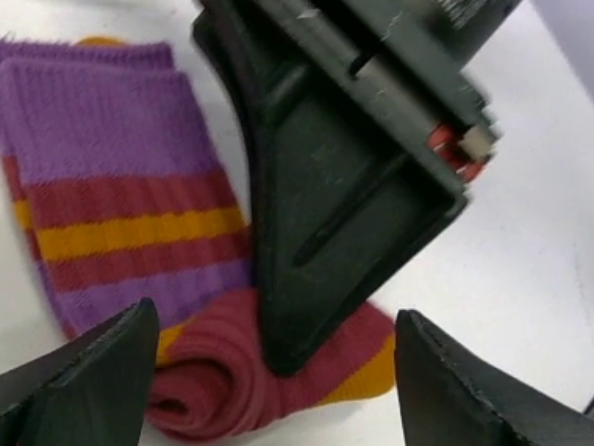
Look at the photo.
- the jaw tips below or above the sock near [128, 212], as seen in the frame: Below.
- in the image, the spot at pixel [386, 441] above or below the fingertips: Below.
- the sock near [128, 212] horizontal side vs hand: Left.
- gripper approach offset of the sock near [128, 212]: 6 cm.
